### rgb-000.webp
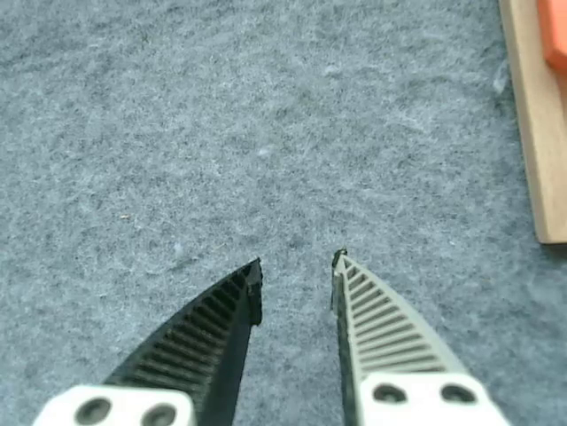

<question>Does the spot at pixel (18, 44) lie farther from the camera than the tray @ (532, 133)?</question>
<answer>Yep</answer>
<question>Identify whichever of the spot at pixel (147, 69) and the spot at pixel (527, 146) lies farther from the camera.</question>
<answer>The spot at pixel (147, 69) lies farther out.</answer>
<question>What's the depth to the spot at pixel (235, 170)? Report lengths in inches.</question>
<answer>Roughly 6.0 inches from the viewpoint.</answer>
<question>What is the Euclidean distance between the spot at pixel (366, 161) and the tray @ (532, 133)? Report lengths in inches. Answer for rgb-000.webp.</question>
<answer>Somewhere around 2.0 inches.</answer>
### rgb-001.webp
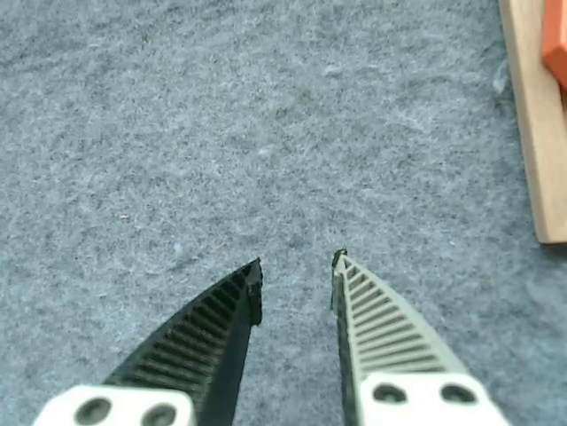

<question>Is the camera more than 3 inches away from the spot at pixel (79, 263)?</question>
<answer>Yep</answer>
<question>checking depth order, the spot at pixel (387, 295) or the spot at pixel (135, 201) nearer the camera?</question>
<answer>The spot at pixel (387, 295) is closest.</answer>
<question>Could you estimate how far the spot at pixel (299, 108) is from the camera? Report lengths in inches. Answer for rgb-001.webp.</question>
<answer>About 5.8 inches from the camera.</answer>
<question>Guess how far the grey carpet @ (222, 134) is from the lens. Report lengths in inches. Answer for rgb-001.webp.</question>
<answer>The camera is 6.1 inches from the grey carpet @ (222, 134).</answer>
